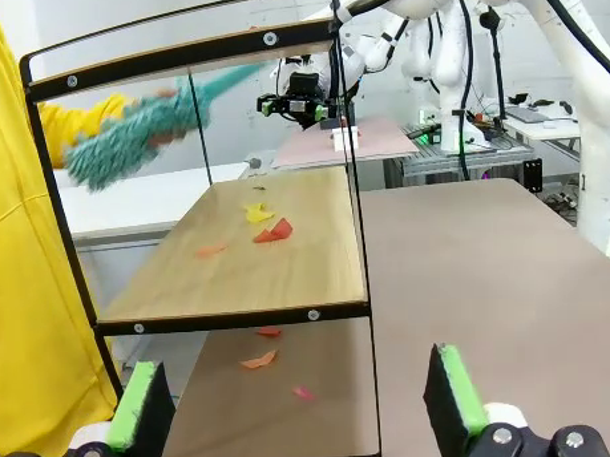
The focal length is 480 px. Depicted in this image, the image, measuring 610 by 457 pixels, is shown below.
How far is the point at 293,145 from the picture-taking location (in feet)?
7.439

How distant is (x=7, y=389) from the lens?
1.455 feet

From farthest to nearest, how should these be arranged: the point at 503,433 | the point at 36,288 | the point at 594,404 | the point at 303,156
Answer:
1. the point at 303,156
2. the point at 36,288
3. the point at 594,404
4. the point at 503,433

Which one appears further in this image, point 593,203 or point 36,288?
point 593,203

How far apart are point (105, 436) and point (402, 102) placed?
3.520m

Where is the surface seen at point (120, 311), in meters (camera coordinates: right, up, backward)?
(-0.139, -0.064, -0.344)

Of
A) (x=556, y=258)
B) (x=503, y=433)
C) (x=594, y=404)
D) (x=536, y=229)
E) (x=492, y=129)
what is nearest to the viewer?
(x=503, y=433)

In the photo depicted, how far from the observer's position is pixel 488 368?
46.8cm

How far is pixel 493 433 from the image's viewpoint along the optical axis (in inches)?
3.74

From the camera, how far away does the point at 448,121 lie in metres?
1.944

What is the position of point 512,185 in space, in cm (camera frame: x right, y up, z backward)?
(47.0, 9.5, -101.9)

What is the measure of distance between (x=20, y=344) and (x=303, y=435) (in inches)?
12.94

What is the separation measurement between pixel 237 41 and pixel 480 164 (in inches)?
71.93

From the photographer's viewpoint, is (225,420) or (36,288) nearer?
(225,420)

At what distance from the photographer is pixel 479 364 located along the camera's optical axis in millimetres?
478

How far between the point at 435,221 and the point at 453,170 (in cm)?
115.7

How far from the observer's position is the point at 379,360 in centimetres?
51.2

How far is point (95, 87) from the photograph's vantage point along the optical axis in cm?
27.5

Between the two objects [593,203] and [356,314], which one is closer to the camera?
[356,314]

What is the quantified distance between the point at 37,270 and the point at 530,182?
6.577 ft

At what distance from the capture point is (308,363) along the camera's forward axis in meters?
0.526

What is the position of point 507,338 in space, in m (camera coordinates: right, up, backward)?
(0.233, -0.125, -0.510)

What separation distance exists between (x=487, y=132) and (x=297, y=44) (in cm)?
217.9
